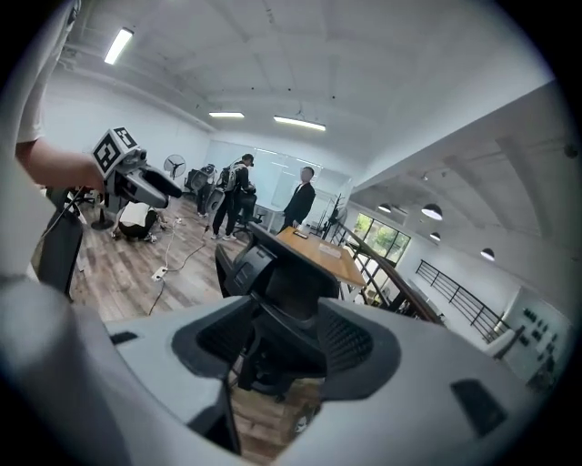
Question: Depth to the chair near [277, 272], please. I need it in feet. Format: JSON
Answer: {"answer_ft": 0.9}

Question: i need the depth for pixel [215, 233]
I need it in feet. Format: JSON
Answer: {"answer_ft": 8.2}

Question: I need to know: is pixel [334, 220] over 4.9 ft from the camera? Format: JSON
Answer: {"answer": true}

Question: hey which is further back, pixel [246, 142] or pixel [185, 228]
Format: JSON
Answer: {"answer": "pixel [246, 142]"}

